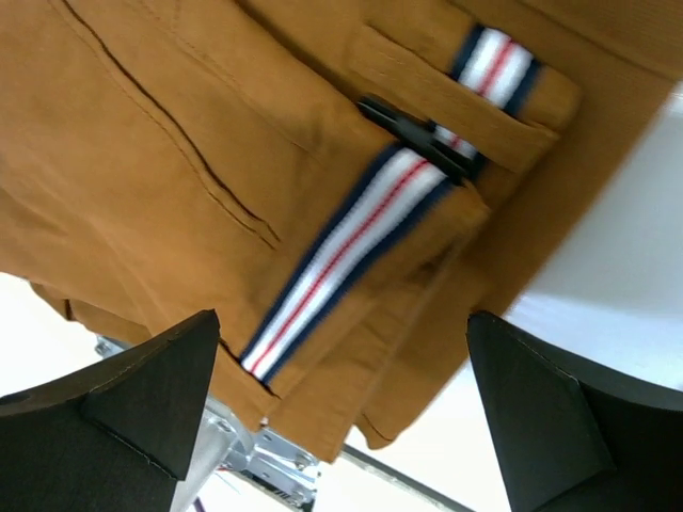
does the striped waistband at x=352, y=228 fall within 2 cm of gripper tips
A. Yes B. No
B.
